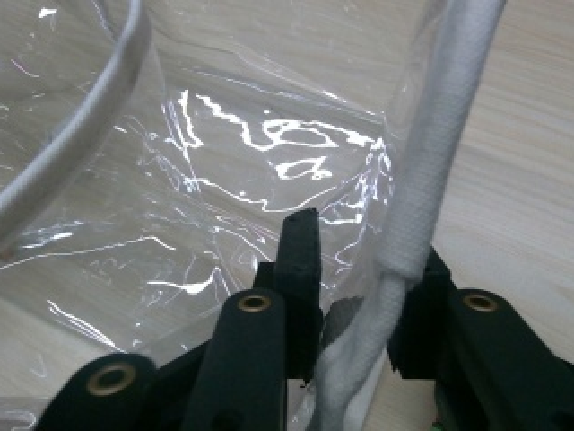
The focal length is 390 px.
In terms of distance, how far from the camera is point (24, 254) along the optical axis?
0.825 ft

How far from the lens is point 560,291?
0.670 feet

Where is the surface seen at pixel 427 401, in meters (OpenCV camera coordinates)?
(0.071, 0.094, 0.193)

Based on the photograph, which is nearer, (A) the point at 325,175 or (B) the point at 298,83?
(A) the point at 325,175

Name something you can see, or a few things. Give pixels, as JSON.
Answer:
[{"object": "white cord handle", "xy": [47, 169]}]

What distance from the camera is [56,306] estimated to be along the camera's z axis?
23.6 cm

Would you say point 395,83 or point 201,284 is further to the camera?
point 395,83

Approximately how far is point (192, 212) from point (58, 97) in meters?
0.147

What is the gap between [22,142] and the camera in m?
0.285

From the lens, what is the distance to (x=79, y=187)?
26.6cm

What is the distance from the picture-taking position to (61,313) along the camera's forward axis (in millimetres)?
234

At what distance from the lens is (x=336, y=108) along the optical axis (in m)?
0.265

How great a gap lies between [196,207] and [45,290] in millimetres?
100

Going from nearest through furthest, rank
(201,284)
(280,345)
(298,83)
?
(280,345) → (201,284) → (298,83)

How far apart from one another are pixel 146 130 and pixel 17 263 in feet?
0.378

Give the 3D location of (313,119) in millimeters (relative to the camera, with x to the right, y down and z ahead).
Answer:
(18, -65, 263)

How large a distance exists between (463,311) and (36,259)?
0.851ft

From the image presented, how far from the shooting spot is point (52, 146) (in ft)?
0.905
